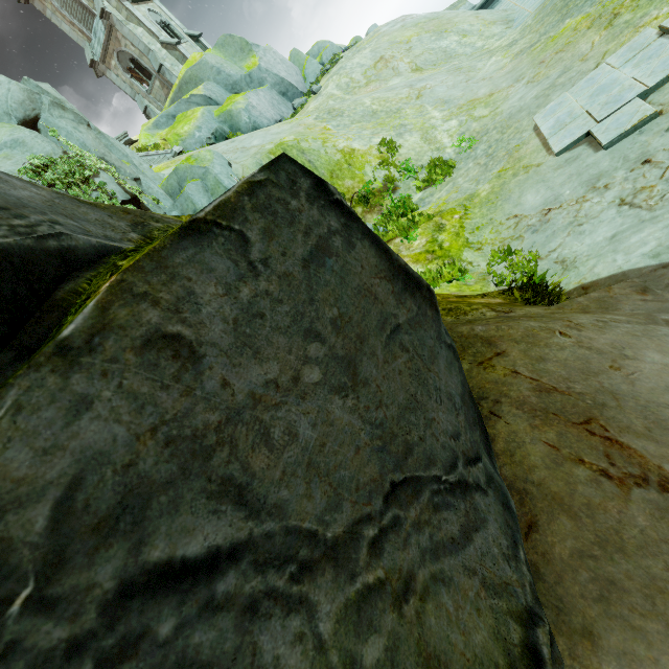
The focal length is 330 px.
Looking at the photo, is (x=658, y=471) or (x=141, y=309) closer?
(x=141, y=309)

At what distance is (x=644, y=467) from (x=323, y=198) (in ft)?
8.01

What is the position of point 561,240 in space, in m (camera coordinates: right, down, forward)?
(4.09, -1.68, 6.02)

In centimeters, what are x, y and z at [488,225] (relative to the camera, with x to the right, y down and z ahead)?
(356, -252, 771)

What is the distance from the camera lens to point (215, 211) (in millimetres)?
1045

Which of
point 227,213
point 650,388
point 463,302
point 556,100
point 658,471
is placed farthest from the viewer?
point 556,100

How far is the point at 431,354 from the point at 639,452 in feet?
5.32

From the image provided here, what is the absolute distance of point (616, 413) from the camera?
2.26 meters

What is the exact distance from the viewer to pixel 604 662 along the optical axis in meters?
1.60

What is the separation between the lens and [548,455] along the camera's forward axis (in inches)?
81.2

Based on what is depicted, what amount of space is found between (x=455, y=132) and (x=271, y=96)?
693 inches

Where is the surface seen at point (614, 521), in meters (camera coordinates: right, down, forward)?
(1.58, 1.05, 1.89)

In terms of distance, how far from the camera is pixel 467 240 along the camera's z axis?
25.3ft

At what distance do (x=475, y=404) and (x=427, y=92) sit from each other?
16.0 metres

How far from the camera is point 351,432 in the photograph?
1.15 m

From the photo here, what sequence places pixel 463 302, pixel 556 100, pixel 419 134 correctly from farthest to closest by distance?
pixel 419 134 → pixel 556 100 → pixel 463 302

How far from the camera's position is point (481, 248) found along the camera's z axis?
7469 millimetres

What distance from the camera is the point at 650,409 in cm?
230

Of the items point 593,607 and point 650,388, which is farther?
point 650,388

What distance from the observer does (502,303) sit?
4.69 metres

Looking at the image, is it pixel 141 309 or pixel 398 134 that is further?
pixel 398 134

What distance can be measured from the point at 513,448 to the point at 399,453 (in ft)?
4.27

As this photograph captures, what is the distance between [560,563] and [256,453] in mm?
1945
